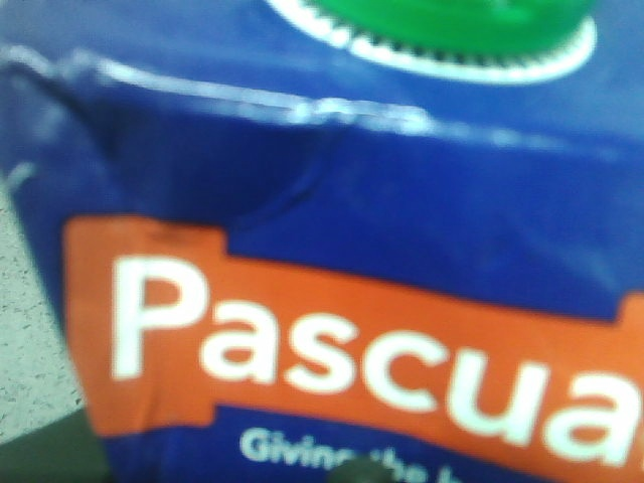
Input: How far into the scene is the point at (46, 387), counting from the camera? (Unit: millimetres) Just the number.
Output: 221
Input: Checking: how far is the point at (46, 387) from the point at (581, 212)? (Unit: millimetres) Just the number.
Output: 247
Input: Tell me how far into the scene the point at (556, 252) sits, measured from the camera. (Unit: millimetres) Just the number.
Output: 31
